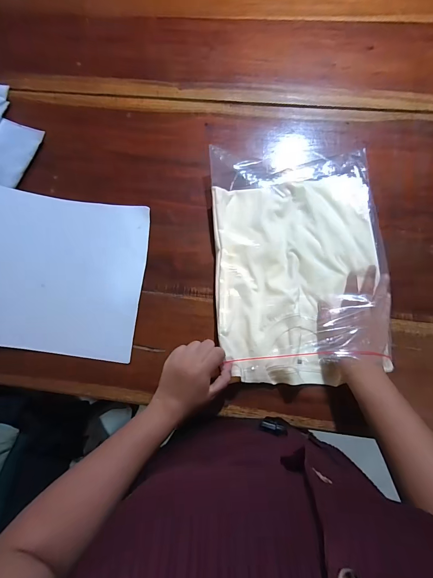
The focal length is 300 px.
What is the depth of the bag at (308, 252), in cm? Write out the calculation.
Edges: (296, 153), (296, 384)
True span ≈ 38.9 cm
Span in pixels = 384 - 153 = 231 px
Distance from the camera = focal length * true span / span in pixels = 300 * 38.9 / 231 = 50.5 cm
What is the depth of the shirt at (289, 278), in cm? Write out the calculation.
Edges: (295, 181), (295, 384)
True span ≈ 33.8 cm
Span in pixels = 384 - 181 = 203 px
Distance from the camera = focal length * true span / span in pixels = 300 * 33.8 / 203 = 50.0 cm
